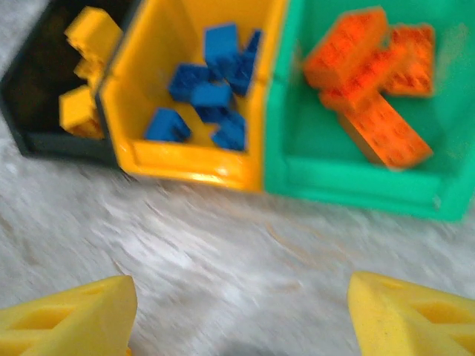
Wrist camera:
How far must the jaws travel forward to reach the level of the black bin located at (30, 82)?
21.2 cm
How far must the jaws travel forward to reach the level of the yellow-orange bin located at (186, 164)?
13.2 cm
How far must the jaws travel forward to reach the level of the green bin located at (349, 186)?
9.3 cm
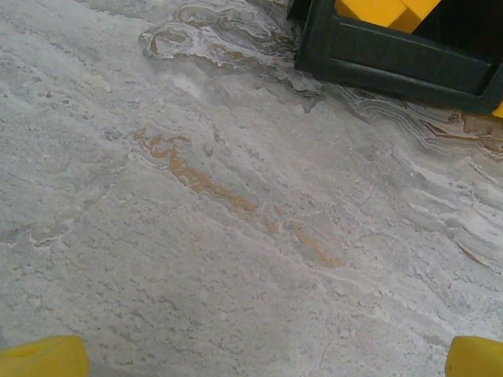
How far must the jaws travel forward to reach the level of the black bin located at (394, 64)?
13.4 cm
